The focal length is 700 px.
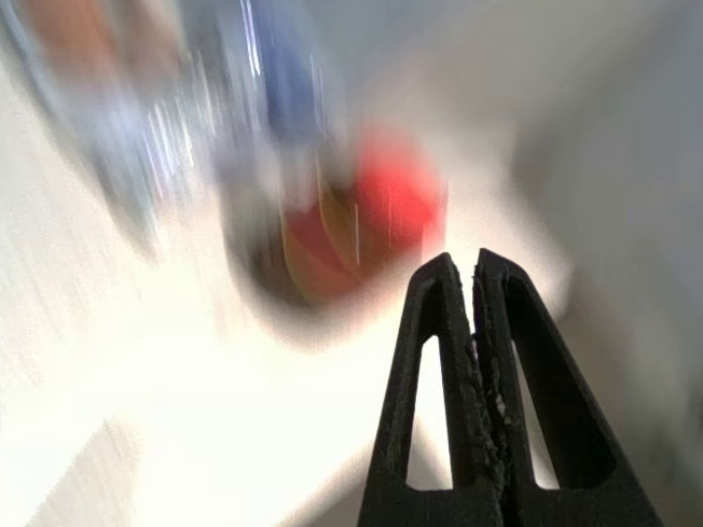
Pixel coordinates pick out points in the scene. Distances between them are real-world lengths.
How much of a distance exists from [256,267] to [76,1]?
199 millimetres

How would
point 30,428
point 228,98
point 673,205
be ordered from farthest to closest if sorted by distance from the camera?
point 673,205 > point 228,98 > point 30,428

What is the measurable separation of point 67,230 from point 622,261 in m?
0.796

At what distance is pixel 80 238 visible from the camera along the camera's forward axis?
42.0cm

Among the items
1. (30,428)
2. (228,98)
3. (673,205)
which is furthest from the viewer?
(673,205)

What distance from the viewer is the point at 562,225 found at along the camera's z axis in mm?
1037

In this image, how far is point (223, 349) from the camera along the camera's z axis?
0.437m

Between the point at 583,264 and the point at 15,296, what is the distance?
829 mm

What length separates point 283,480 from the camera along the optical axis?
403 millimetres

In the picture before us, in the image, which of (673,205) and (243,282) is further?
(673,205)

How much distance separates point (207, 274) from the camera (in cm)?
47.0

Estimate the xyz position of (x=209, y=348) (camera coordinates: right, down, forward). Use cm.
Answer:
(-8.5, 5.2, 42.9)

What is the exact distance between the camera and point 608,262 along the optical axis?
1.001 meters

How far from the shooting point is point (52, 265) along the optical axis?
396mm

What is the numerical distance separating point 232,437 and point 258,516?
48 mm

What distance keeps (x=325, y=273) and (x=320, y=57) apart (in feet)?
0.486

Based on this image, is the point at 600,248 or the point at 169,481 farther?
the point at 600,248

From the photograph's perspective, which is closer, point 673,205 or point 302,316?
point 302,316

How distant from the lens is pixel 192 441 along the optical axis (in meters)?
0.380

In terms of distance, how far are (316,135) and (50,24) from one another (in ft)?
0.569

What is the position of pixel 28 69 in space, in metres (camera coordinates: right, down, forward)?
(-0.202, -0.121, 0.464)

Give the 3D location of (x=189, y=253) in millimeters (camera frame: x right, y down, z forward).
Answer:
(-106, -6, 471)

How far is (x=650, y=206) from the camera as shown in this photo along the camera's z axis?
0.955m
